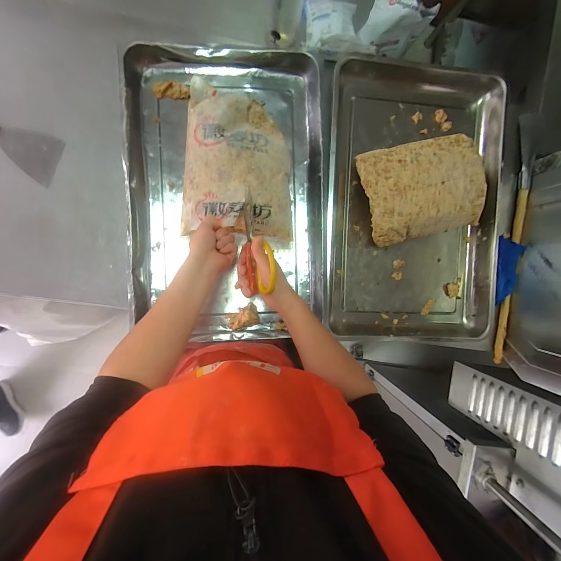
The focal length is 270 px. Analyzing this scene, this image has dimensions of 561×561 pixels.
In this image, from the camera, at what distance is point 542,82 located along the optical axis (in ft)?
2.336

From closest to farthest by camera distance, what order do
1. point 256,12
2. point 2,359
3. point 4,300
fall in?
point 256,12, point 4,300, point 2,359

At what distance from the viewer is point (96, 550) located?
14.9cm

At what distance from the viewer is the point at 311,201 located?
0.573 m

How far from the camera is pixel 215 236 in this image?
0.448 metres

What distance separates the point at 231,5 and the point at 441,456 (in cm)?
126.3

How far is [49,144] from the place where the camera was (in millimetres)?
531

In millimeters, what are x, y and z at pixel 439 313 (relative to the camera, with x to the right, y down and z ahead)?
(398, 83, 674)

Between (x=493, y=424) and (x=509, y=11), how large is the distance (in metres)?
1.688

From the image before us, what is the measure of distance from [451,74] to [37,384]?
6.505 feet

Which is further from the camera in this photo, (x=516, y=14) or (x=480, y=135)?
(x=516, y=14)

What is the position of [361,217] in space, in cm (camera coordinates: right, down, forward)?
(18.4, -14.3, 60.8)

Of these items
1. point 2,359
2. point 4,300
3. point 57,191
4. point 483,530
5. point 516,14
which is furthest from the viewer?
point 2,359

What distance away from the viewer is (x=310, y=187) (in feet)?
1.876

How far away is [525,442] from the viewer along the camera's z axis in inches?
24.62

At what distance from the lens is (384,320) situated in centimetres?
62.3

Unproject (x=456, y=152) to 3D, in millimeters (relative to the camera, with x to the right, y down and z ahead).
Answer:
(346, -251, 526)

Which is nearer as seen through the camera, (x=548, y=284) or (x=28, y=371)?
(x=548, y=284)

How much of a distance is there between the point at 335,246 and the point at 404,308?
215 millimetres

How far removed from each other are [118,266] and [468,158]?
2.418 ft

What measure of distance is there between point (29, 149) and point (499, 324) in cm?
109.2

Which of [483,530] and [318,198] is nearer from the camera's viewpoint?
[483,530]

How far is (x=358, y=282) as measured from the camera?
0.610 m
